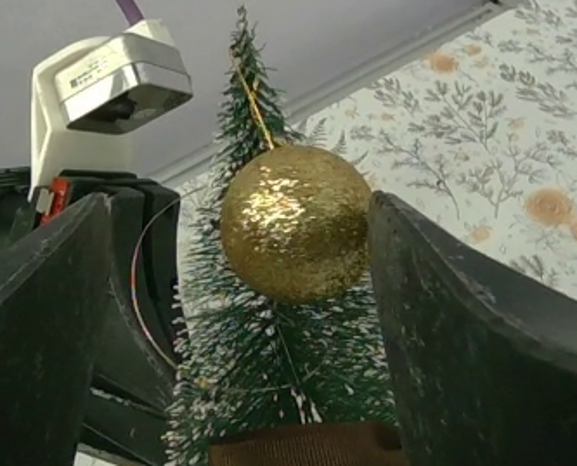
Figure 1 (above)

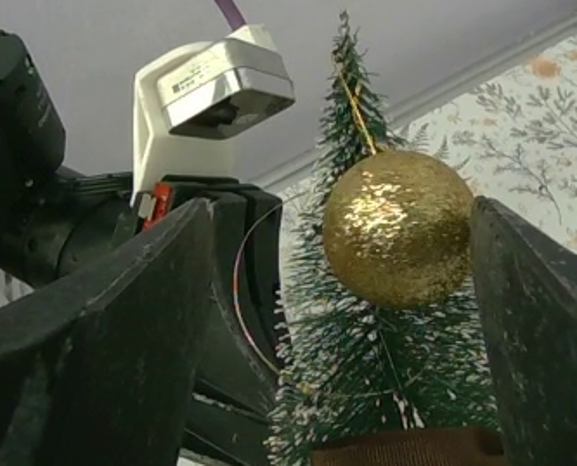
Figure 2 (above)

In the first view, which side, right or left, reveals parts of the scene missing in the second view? Right.
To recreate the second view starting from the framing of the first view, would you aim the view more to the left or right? Left.
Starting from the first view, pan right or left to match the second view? Left.
